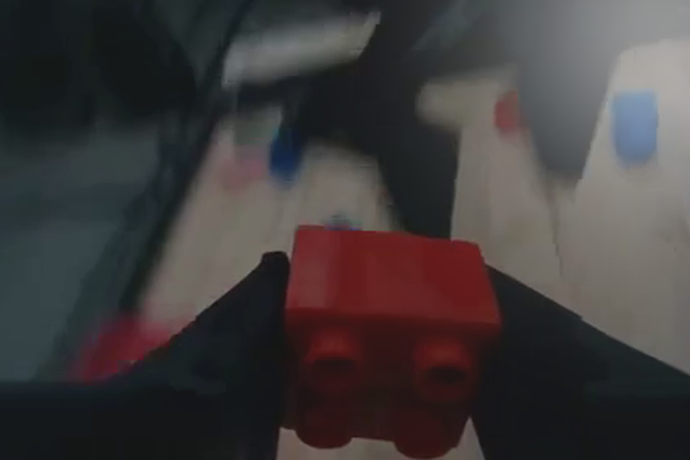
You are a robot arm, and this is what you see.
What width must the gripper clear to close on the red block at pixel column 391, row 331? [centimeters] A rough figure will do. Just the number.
3

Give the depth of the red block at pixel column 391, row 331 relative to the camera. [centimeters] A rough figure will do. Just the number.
8

